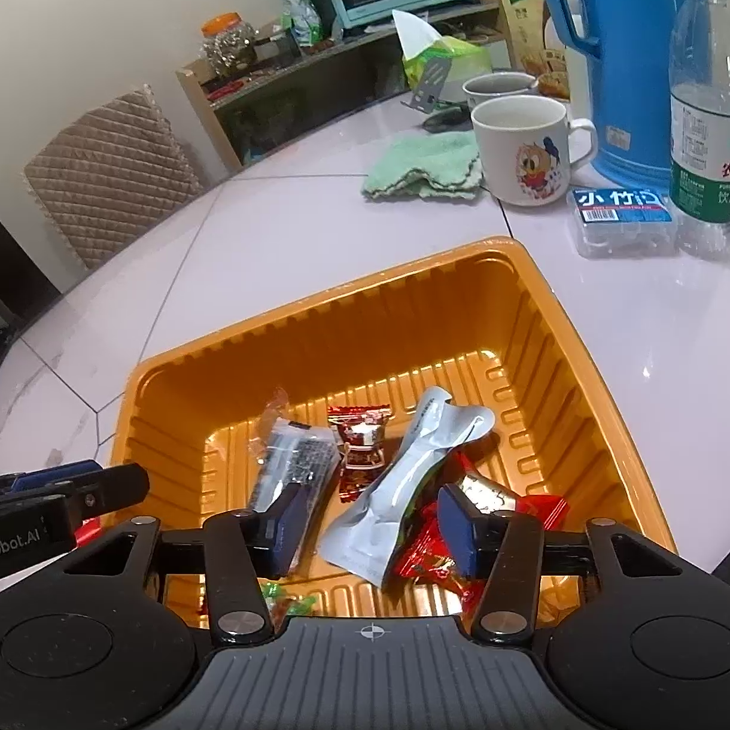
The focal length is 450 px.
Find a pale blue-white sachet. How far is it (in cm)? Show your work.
Position in the image: (409, 475)
Edges: (346, 569), (459, 405)
Span in the image = √((459 − 346)² + (569 − 405)²) = 199 px
Physical span ≈ 10.8 cm
Depth = focal length × physical span ÷ span in the image = 450 × 10.8 ÷ 199 = 24.4 cm
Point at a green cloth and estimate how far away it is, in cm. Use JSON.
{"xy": [421, 167], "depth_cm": 39.2}
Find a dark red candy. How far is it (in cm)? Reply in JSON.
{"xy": [361, 440], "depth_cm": 24.5}
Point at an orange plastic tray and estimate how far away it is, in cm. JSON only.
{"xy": [565, 332], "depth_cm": 20.1}
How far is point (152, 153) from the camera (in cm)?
98.1
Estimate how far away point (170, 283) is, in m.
0.48
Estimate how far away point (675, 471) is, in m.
0.21
